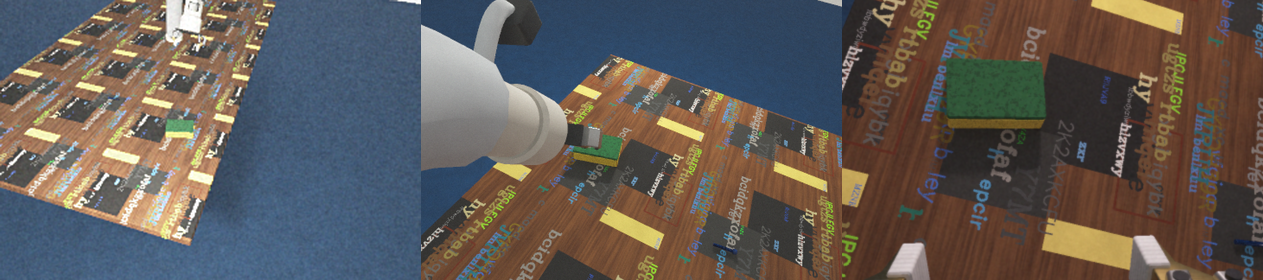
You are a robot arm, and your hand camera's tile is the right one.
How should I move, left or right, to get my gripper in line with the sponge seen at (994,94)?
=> left
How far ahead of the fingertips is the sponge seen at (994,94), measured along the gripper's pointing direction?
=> about 10.4 inches
